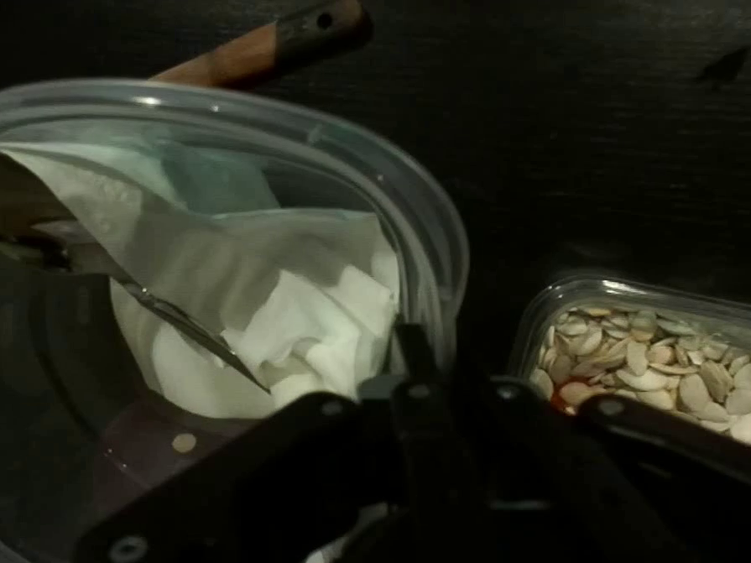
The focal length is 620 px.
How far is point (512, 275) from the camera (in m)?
0.349
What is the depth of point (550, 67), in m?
0.314
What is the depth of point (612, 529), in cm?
8.1
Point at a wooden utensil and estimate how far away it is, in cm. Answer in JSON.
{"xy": [329, 26], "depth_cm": 33.3}
